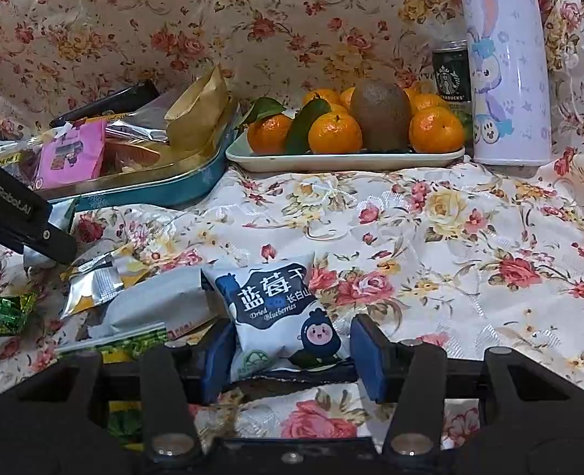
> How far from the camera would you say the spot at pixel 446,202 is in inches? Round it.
9
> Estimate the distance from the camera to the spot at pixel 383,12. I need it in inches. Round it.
13
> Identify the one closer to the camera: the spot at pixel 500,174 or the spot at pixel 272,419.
spot at pixel 272,419
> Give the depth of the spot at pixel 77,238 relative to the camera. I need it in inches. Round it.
11
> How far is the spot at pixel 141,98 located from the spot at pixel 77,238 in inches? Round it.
8
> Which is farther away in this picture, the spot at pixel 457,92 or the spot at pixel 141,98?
spot at pixel 141,98
